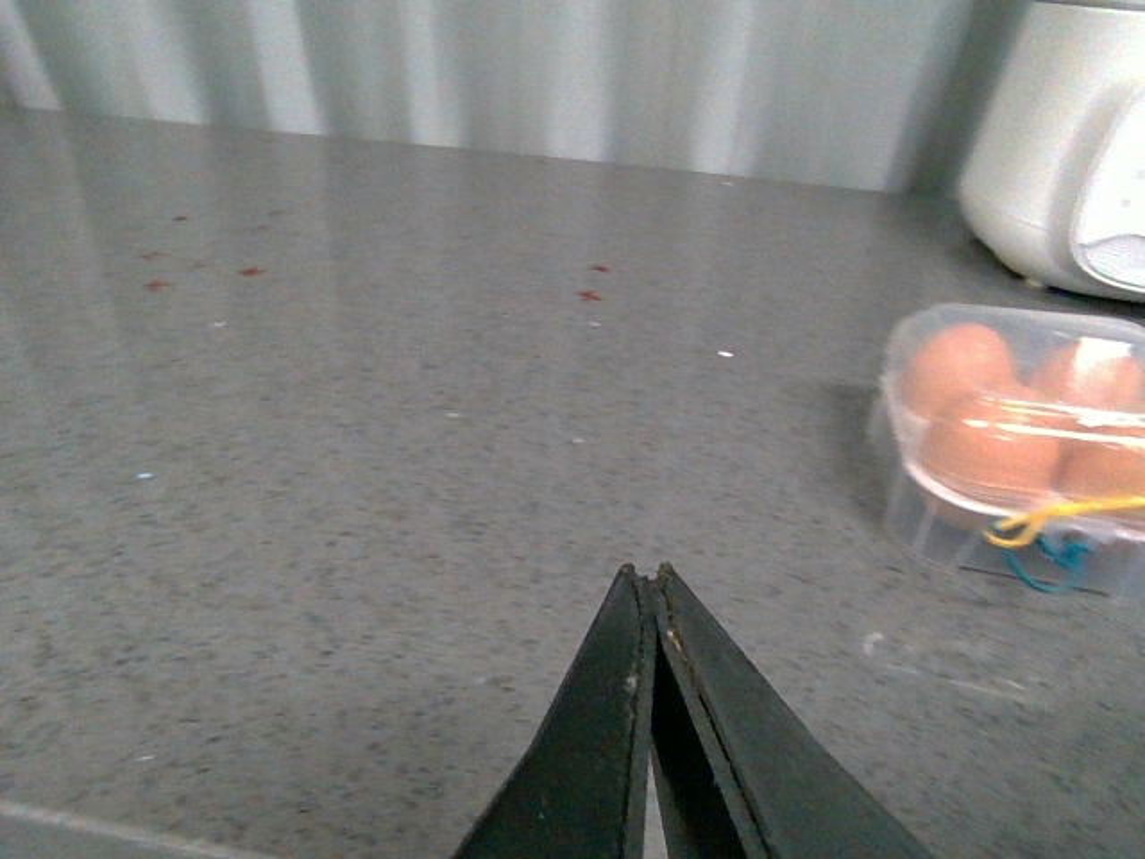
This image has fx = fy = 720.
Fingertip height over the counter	10.3 cm
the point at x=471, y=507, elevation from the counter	0.0 cm
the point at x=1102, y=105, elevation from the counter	12.0 cm
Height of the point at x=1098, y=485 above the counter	4.3 cm
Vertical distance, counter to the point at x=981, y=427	5.3 cm
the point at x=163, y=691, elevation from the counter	0.0 cm
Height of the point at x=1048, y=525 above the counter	3.2 cm
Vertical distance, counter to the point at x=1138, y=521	3.5 cm
